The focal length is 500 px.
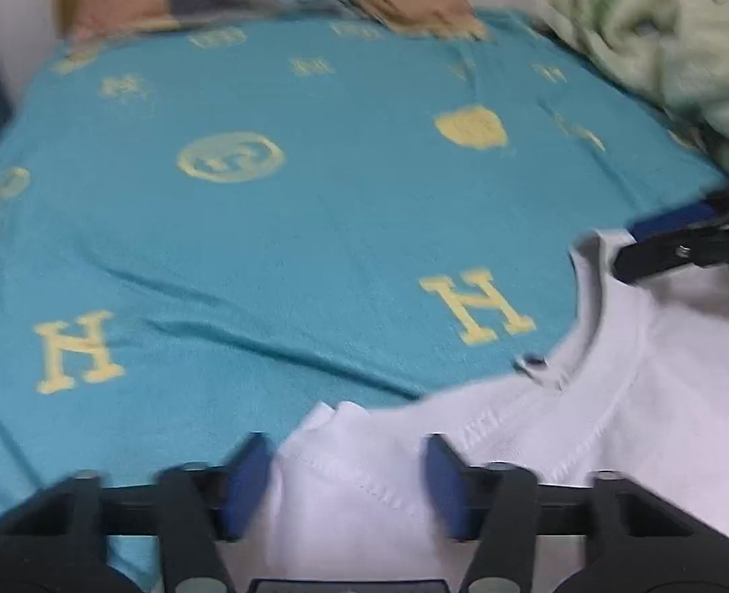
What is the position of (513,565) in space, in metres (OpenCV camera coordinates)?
(0.022, 0.039, 0.064)

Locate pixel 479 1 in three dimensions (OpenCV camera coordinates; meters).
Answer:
(0.285, -0.729, 1.061)

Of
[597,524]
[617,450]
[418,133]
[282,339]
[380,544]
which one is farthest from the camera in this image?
[418,133]

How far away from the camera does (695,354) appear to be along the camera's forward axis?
226 millimetres

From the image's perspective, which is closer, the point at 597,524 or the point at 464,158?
the point at 597,524

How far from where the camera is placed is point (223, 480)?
10.0 centimetres

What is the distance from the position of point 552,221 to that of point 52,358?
0.30m

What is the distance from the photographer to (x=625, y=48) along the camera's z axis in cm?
62.6

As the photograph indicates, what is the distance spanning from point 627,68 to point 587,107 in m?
0.18

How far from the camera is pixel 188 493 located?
0.09m

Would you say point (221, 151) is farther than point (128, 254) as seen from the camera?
Yes

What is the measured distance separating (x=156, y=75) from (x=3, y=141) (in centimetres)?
17.9

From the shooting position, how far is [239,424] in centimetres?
18.5

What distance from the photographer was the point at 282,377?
0.20 metres

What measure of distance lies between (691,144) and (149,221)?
61.5 cm

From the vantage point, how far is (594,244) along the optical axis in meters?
0.28

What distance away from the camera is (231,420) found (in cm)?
18.6

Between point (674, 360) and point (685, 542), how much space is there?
0.19 m

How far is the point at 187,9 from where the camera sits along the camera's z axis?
620 millimetres

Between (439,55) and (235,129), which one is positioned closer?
(235,129)

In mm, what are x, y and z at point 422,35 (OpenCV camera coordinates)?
(88, -392, 677)

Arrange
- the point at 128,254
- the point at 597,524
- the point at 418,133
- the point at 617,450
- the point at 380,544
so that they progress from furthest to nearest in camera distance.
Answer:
the point at 418,133
the point at 128,254
the point at 617,450
the point at 380,544
the point at 597,524

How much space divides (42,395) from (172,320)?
0.07 metres
